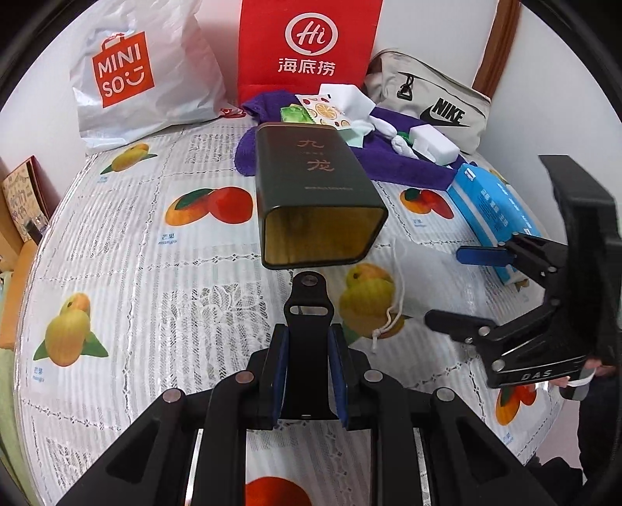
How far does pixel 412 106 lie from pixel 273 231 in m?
0.45

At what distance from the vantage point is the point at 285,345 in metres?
0.10

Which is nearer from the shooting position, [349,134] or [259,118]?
[259,118]

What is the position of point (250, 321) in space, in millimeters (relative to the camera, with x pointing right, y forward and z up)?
(-37, 149, -33)

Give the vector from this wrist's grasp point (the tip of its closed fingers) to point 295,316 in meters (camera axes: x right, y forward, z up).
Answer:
(-0.006, -0.003, 0.010)

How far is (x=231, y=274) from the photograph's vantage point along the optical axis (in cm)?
16.6

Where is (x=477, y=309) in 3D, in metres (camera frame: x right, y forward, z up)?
(0.160, 0.181, -0.037)

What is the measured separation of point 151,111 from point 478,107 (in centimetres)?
67.0

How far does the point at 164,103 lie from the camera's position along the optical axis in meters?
0.22

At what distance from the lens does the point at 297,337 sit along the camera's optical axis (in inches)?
4.72

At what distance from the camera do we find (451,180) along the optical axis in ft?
0.89

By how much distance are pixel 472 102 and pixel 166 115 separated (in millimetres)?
628

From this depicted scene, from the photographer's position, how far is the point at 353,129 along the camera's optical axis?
280mm

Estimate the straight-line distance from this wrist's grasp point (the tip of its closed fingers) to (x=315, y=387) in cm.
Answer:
3.2

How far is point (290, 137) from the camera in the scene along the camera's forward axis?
0.555ft

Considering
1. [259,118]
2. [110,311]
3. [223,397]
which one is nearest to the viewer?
[223,397]

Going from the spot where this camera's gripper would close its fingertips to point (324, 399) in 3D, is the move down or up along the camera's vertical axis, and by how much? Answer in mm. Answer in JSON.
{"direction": "down", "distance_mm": 29}

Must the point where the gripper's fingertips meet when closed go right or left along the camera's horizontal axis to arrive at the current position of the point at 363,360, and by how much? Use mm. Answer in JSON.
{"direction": "right", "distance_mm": 23}

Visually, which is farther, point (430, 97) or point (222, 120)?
point (430, 97)

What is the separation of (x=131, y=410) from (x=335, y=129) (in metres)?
0.27

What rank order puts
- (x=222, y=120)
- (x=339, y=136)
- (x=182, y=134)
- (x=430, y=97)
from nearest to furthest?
(x=339, y=136)
(x=182, y=134)
(x=222, y=120)
(x=430, y=97)

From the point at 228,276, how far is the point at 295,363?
84mm

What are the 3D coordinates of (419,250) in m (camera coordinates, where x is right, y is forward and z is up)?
(0.108, 0.210, 0.019)

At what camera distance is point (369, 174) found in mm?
255

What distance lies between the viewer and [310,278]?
0.15 m
